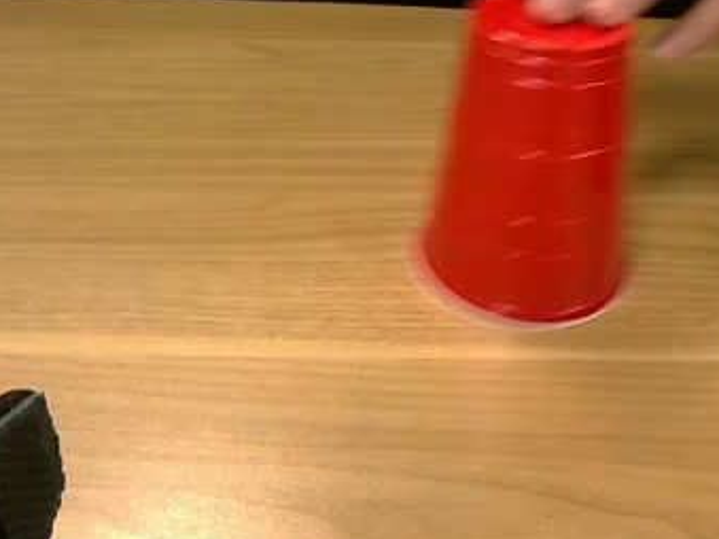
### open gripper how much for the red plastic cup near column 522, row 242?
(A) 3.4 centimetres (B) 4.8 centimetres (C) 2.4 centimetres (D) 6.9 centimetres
(D) 6.9 centimetres

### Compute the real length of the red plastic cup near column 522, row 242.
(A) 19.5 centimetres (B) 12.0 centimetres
(B) 12.0 centimetres

